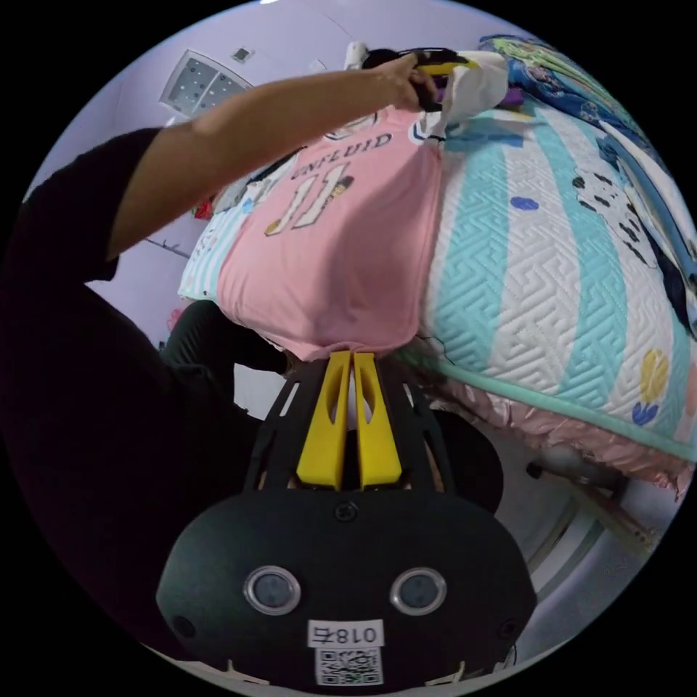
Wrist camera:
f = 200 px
- What is the distance between the camera and the spot at <496, 329>?
a) 12.5 centimetres
b) 7.1 centimetres
- a
- What is the distance between the camera and the spot at <521, 247>?
a) 11.2 centimetres
b) 19.3 centimetres
- a
- What is the distance between the camera and the spot at <266, 255>?
a) 52.5 centimetres
b) 30.2 centimetres
- b
- What is the distance between the camera and the spot at <390, 454>?
a) 3.0 centimetres
b) 6.4 centimetres
c) 4.4 centimetres
- b
- What is the distance between the camera and the spot at <283, 226>?
a) 44.9 centimetres
b) 29.7 centimetres
- b
- What is the distance between the camera and the spot at <229, 312>?
a) 39.5 centimetres
b) 76.4 centimetres
- a
- Taking 25 centimetres as the threshold, is the spot at <509, 359> beyond it from the camera?
a) No
b) Yes
- a
